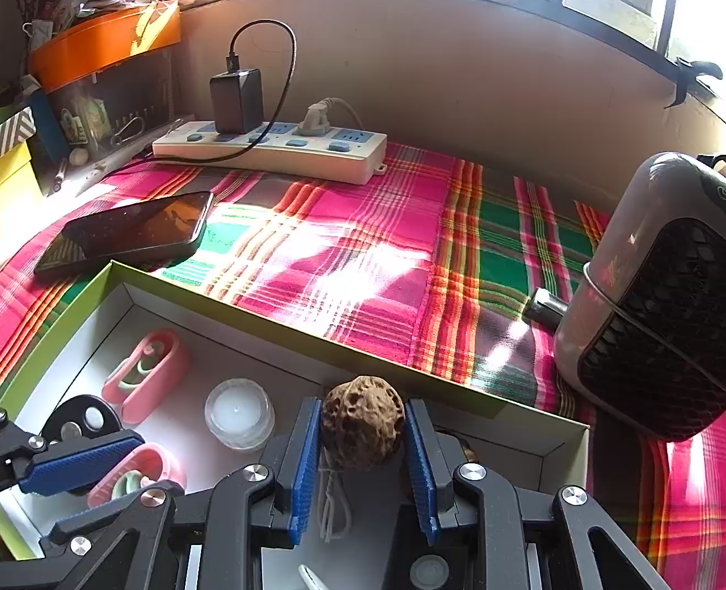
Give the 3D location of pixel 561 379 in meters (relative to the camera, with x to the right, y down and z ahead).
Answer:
(0.109, 0.044, 0.161)

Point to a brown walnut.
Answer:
[363,428]

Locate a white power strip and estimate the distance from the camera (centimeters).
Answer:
[273,152], 28.3 centimeters

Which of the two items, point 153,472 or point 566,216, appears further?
point 566,216

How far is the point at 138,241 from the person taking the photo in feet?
0.666

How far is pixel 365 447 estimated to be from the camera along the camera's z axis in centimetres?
9.8

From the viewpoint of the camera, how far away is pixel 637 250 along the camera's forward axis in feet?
0.327

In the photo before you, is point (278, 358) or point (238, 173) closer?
point (278, 358)

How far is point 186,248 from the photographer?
20.4cm

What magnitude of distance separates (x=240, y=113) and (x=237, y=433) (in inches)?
11.77

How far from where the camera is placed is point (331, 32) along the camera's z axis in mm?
337

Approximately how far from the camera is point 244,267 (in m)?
0.201

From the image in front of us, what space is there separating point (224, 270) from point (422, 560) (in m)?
0.185

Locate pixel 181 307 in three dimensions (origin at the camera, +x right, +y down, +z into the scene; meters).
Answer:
(-0.088, 0.005, 0.150)

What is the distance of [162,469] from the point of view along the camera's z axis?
102 mm

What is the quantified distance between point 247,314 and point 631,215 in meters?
0.162

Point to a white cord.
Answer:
(331, 499)

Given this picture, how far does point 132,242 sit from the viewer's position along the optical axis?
0.661 ft

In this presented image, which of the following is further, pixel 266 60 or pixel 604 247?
pixel 266 60

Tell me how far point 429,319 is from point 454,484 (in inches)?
4.60
